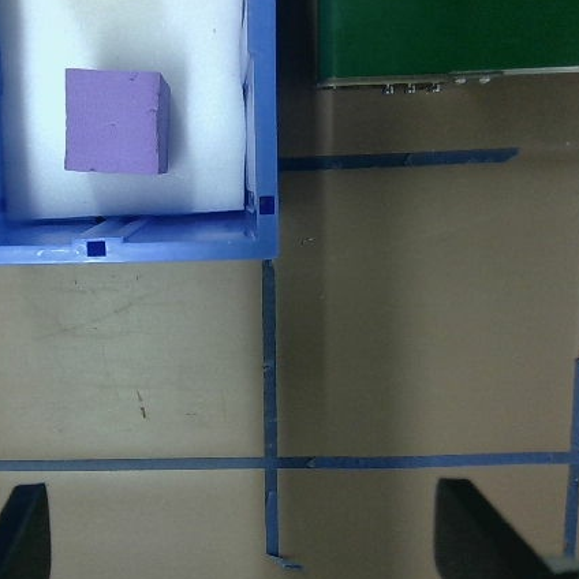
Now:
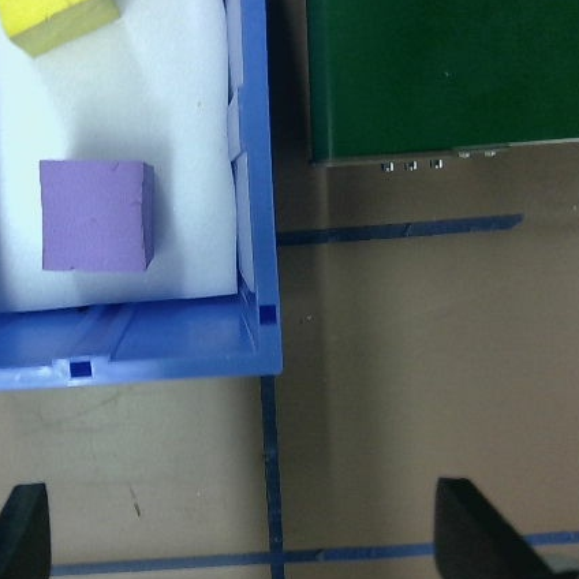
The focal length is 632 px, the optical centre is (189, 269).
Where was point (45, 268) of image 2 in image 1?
[67, 168]
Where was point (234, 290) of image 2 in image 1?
[241, 205]
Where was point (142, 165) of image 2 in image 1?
[159, 77]
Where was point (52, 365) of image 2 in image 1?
[71, 244]
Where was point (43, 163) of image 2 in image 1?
[68, 71]
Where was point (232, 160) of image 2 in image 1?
[243, 82]
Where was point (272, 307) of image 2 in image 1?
[271, 198]
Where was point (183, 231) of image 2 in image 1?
[195, 148]
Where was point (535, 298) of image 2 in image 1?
[526, 228]
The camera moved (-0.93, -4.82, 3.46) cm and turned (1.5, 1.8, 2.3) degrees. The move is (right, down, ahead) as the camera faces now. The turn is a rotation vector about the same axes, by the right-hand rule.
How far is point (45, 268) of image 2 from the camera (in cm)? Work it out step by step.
Match in image 1: (67, 168)
Lens distortion: small
Corrected for the turn = (67, 168) rotated by (-1.5, -1.8, -2.3) degrees = (43, 190)
Parallax in y = 190 - 268 = -78 px
Pixels from centre = 190 - 269 = -79 px
Depth = (focal length * move down - pixels from centre * move ahead) / parallax = (632 * (-4.82) - (-79) * 3.46) / (-78) = (-3046.24 - (-273.34)) / (-78) = -2772.9 / (-78) = 35.6 cm
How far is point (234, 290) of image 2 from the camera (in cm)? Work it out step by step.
Match in image 1: (241, 205)
Lens distortion: small
Corrected for the turn = (241, 205) rotated by (-1.5, -1.8, -2.3) degrees = (219, 220)
Parallax in y = 220 - 290 = -70 px
Pixels from centre = 220 - 269 = -49 px
Depth = (focal length * move down - pixels from centre * move ahead) / parallax = (632 * (-4.82) - (-49) * 3.46) / (-70) = (-3046.24 - (-169.54)) / (-70) = -2876.7 / (-70) = 41.1 cm
